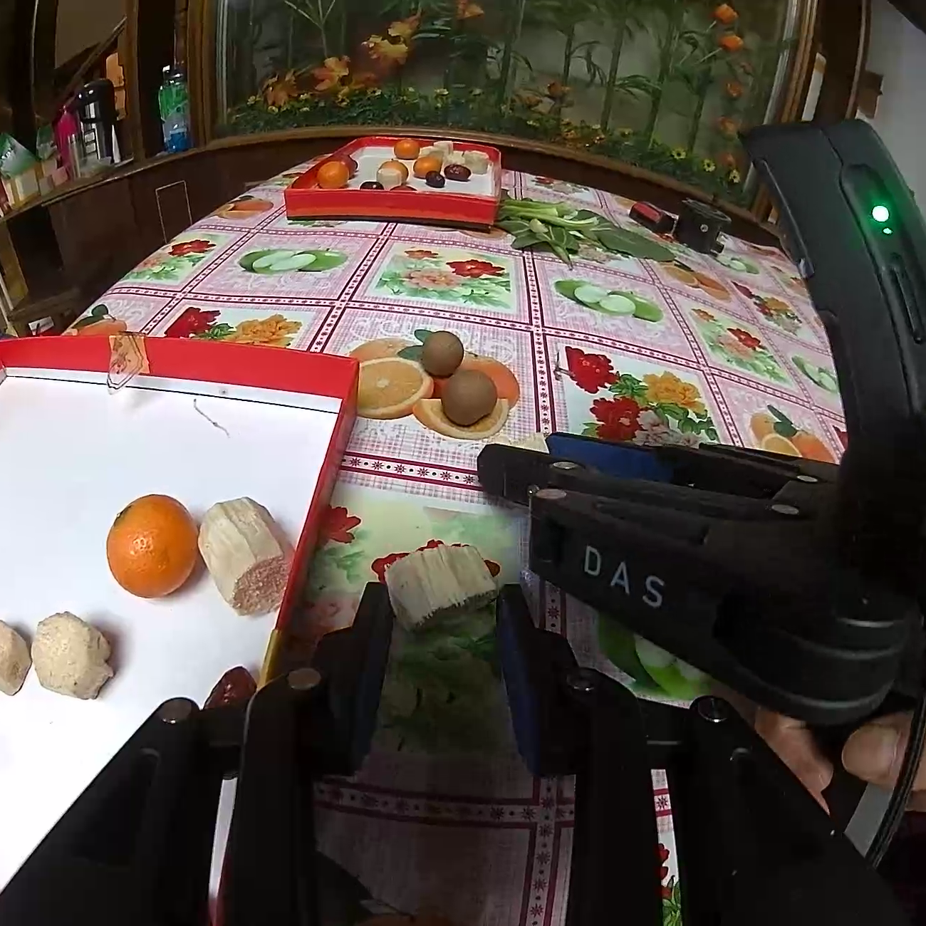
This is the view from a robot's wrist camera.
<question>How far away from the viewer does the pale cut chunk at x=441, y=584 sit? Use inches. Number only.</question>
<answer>4.3</answer>
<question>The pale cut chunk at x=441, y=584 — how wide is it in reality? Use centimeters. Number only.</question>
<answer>2.0</answer>
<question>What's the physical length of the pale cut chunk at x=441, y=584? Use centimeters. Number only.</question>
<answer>2.8</answer>
